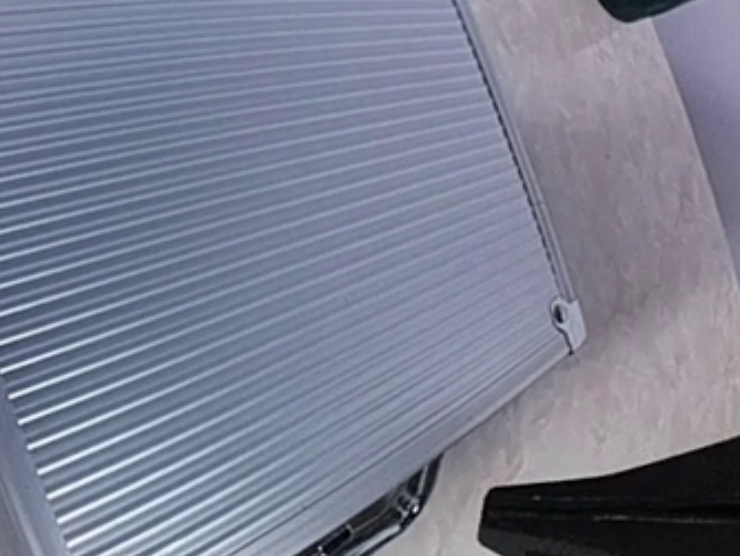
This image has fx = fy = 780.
Input: Check whether the distance from the camera to the case at column 180, row 213 exceeds 3 inches.
Output: yes
Input: Does the point at column 670, row 311 fall at a range of less than 8 inches from the camera?
Output: no
Input: In this picture, how far from the camera is the point at column 486, row 353?
Output: ~8.9 inches
Input: Between the point at column 517, row 331 and the case at column 180, row 213, how far is it?
Output: ~4.7 inches
Input: distance from camera to the point at column 311, row 404?
Output: ~6.9 inches
Input: Is the point at column 211, row 136 at a shallower depth than the point at column 448, row 510?
Output: yes
